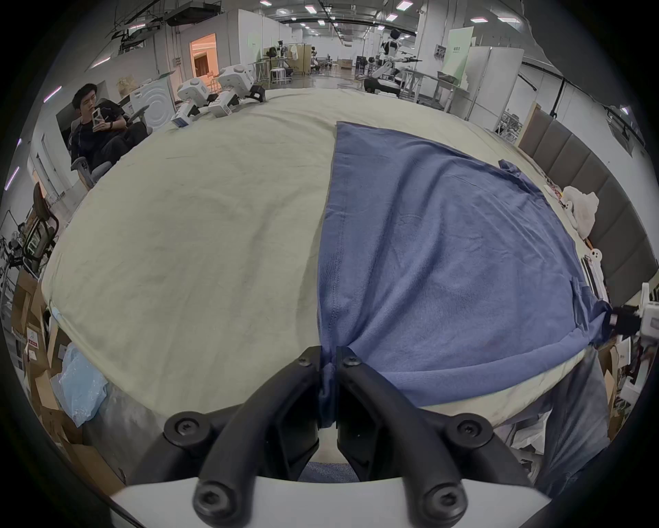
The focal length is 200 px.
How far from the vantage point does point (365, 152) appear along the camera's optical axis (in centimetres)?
27.3

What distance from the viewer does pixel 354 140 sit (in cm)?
29.7

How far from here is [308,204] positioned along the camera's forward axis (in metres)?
0.21

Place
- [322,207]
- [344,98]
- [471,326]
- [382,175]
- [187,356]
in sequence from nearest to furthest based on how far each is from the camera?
[187,356], [471,326], [322,207], [382,175], [344,98]

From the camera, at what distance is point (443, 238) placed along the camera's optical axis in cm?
18.9

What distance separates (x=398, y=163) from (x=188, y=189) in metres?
0.31

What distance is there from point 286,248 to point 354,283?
69mm

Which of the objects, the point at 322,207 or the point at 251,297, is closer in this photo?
the point at 251,297

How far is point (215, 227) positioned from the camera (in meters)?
0.18

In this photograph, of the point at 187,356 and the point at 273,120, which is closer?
the point at 187,356

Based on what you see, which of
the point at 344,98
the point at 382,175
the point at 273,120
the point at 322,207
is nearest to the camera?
the point at 322,207

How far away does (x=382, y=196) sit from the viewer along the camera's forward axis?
8.39 inches

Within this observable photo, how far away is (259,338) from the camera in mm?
131

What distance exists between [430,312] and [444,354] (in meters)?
0.04

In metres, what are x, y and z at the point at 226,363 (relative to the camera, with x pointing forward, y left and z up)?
(0.118, 0.076, -0.073)

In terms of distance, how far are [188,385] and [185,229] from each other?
162mm

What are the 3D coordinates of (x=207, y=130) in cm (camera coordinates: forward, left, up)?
(36.5, 32.4, 35.4)

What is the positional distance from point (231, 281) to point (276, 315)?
0.05 metres

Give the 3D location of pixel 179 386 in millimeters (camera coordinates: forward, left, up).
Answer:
(101, 117, -95)

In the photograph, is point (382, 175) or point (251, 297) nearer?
point (251, 297)

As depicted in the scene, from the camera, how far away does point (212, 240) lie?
6.81 inches

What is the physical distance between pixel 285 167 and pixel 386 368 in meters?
0.26

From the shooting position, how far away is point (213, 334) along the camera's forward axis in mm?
128
